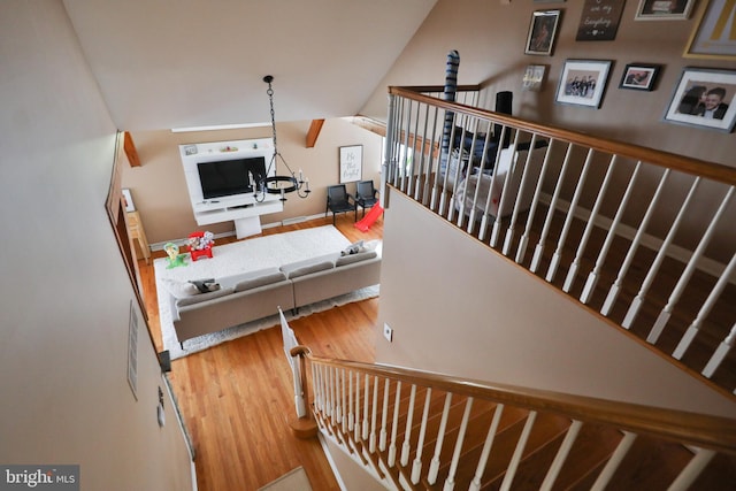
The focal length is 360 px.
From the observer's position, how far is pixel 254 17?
3.46 meters

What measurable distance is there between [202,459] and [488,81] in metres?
4.73

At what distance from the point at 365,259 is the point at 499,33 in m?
3.52

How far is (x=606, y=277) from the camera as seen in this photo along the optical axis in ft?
6.77

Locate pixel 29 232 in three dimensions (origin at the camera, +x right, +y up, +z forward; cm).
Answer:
(-103, 4, 108)

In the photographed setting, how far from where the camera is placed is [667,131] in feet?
7.73

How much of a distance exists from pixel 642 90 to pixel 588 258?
4.07 feet

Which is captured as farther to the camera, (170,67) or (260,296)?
(260,296)

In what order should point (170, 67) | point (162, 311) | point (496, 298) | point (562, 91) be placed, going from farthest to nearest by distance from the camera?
point (162, 311), point (170, 67), point (562, 91), point (496, 298)

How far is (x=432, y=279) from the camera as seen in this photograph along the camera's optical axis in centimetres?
301

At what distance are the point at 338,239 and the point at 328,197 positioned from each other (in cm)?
126

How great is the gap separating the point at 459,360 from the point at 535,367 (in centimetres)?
74

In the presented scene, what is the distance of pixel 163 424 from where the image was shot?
2574mm

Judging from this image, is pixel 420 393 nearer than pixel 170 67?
Yes

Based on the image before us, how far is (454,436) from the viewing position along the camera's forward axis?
210 centimetres

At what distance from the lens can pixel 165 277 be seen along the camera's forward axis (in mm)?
6516

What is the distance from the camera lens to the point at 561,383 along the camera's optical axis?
2.11 meters

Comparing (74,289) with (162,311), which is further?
(162,311)

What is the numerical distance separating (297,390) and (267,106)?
383 cm

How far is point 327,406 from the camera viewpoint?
3.24 meters

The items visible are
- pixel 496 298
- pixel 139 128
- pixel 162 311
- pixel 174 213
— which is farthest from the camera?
pixel 174 213

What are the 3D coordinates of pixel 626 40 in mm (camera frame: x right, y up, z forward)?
(1794, 1423, 2475)

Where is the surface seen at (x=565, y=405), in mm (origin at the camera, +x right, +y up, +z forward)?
(493, -400, 890)
